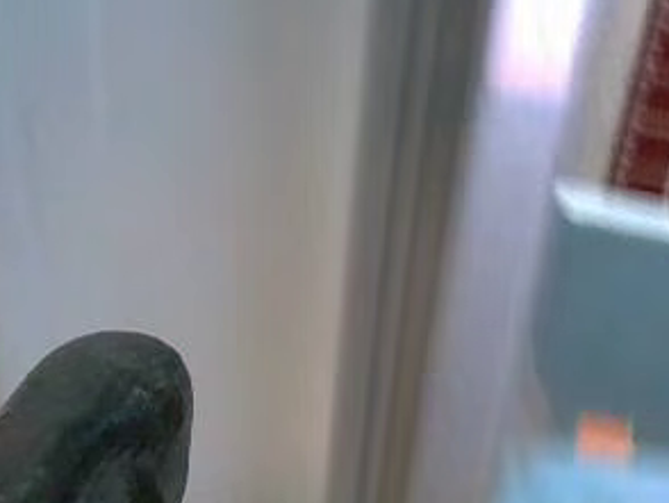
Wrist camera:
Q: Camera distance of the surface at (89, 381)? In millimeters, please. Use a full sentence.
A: Measured from the camera, the surface at (89, 381) is 86 mm away.
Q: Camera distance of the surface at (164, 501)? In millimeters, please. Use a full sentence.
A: Measured from the camera, the surface at (164, 501) is 91 mm away.
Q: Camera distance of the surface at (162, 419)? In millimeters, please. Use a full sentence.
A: Measured from the camera, the surface at (162, 419) is 89 mm away.
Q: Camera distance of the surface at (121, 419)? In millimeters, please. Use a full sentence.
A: Measured from the camera, the surface at (121, 419) is 82 mm away.
